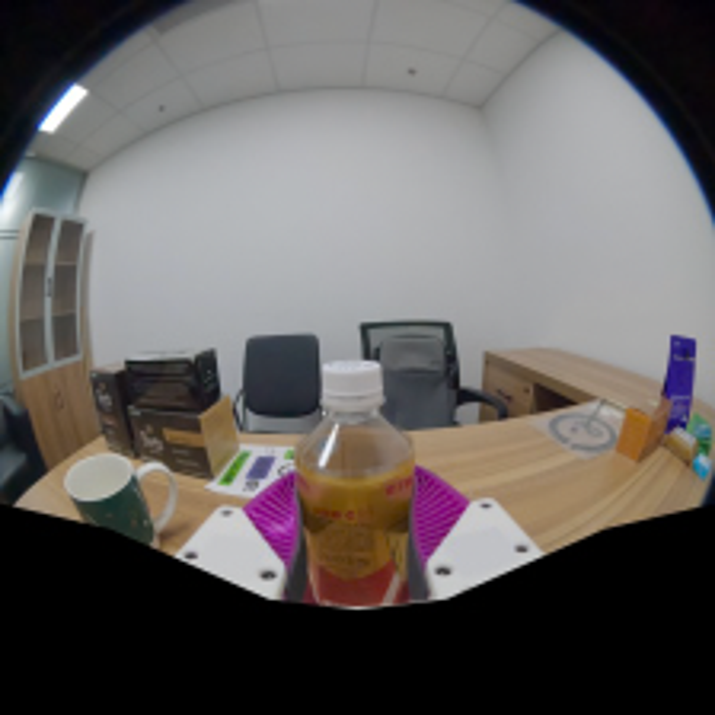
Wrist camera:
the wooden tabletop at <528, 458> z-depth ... 0.350 metres.
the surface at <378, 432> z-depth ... 0.106 metres.
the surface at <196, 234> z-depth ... 1.379 metres.
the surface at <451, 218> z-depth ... 1.514 metres.
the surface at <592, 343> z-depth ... 0.980 metres.
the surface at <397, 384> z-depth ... 1.092 metres.
